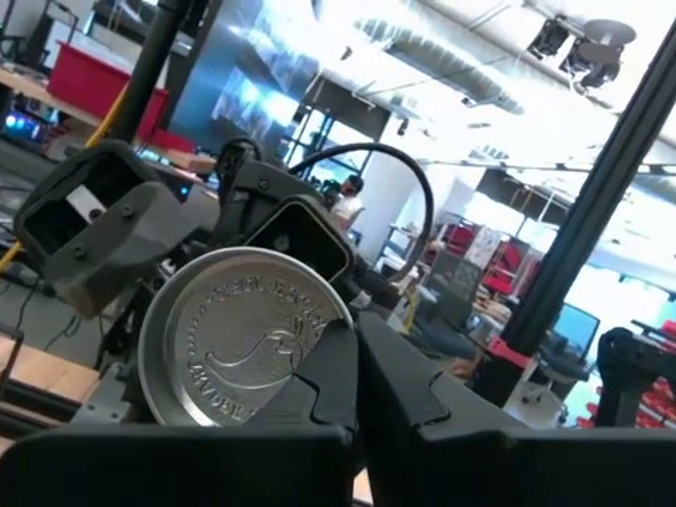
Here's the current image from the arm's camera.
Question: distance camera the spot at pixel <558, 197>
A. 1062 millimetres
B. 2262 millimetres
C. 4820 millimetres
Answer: C.

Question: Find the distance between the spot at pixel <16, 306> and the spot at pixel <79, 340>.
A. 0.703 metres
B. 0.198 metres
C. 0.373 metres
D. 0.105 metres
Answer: C.

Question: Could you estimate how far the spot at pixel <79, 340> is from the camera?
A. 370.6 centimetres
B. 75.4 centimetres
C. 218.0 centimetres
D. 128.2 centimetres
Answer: C.

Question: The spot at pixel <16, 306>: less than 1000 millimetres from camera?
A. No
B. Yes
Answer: A.

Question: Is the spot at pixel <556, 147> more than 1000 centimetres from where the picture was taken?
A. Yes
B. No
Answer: B.

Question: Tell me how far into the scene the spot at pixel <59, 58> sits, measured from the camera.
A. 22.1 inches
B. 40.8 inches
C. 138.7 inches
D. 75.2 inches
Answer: D.

